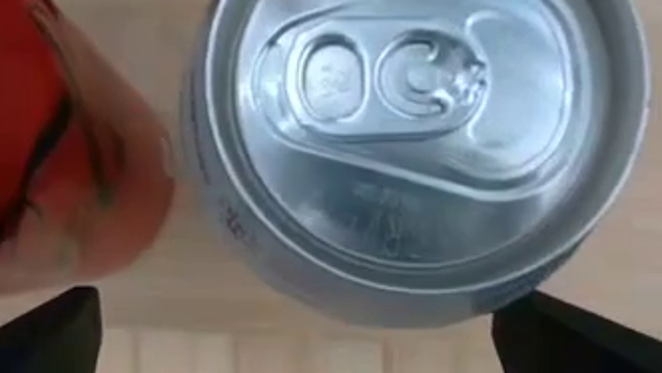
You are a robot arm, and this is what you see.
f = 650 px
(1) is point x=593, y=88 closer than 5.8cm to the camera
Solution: no
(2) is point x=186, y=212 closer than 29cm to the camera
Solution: yes
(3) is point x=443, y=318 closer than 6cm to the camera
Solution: no
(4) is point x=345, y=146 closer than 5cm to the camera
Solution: no
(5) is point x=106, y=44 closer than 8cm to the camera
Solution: no
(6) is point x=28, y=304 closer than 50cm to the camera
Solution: yes
